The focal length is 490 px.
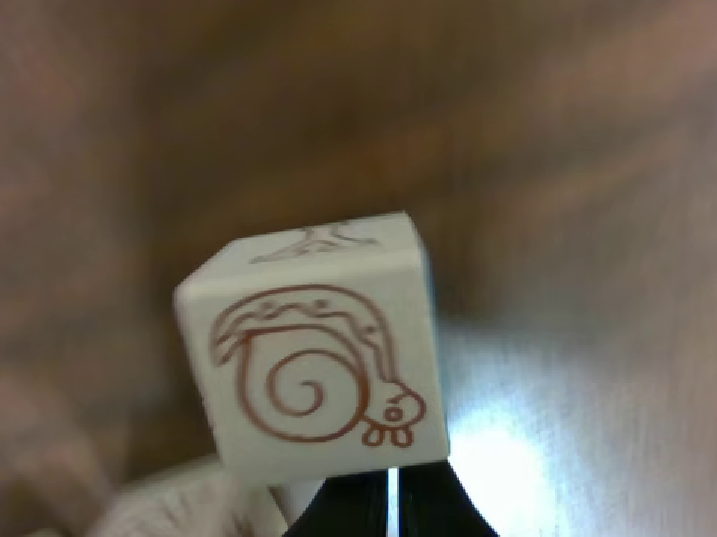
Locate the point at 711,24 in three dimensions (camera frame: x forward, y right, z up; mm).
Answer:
(76, 58, 40)

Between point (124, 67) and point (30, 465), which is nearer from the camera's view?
point (124, 67)

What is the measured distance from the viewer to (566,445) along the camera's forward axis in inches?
3.84

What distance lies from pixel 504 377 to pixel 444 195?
3.8 cm

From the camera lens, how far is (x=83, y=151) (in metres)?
0.086

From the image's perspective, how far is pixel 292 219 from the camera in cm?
8.7

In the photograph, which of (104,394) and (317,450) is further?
(104,394)

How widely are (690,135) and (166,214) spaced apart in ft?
0.303

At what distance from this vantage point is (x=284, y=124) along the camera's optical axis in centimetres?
8.3

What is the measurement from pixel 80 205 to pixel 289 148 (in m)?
0.038

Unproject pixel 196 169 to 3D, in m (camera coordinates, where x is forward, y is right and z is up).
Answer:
(0.086, -0.027, 0.017)

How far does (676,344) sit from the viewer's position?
91mm

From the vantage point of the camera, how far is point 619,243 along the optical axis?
0.086 meters

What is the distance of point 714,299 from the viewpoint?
88 mm

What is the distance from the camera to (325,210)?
87mm

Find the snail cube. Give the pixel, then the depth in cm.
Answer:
[313,367], 6.1 cm

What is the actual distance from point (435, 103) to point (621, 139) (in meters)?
0.033
